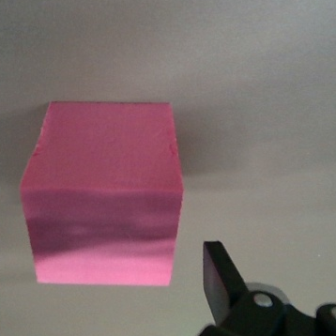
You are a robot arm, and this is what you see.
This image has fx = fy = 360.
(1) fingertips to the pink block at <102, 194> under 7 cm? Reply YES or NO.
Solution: YES
